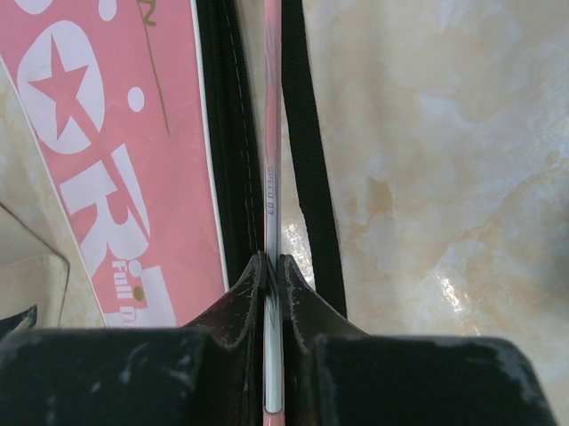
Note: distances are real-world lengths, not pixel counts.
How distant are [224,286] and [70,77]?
19.4cm

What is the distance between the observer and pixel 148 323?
0.838 ft

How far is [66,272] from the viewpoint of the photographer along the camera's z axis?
1.106 feet

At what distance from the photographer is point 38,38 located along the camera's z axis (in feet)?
0.86

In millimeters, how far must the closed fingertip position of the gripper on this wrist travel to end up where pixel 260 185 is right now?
79

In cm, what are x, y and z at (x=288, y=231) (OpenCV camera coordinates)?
(0.3, 0.9, 21.7)

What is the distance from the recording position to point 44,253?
333 mm

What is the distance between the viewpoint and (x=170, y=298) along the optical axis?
239mm

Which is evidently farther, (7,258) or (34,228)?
(34,228)

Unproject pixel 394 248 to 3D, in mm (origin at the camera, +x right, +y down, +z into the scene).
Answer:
(60, 18, 190)

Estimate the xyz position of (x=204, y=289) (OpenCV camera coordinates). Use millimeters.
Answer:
(-50, 47, 219)

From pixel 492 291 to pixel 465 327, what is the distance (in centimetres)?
2.4

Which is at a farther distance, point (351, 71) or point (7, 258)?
point (7, 258)

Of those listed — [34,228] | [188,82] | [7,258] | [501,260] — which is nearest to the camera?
[501,260]

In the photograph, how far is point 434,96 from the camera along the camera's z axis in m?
0.17

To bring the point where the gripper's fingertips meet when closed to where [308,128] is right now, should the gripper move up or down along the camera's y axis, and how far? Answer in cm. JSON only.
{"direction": "up", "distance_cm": 7.0}

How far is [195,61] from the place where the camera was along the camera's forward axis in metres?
0.19

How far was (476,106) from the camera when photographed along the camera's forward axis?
0.16m

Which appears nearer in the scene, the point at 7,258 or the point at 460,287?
the point at 460,287

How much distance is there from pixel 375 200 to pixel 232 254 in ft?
0.29

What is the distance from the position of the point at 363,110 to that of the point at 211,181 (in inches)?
3.61

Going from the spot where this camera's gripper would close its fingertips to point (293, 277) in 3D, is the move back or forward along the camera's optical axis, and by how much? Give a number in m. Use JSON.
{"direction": "back", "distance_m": 0.035}

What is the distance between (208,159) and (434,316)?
0.15 meters

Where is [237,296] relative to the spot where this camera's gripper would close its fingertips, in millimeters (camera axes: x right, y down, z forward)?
(-9, 2, -52)

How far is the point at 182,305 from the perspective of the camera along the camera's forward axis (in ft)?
0.77

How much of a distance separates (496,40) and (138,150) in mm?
210

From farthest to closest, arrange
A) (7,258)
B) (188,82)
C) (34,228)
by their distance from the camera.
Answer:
(34,228), (7,258), (188,82)
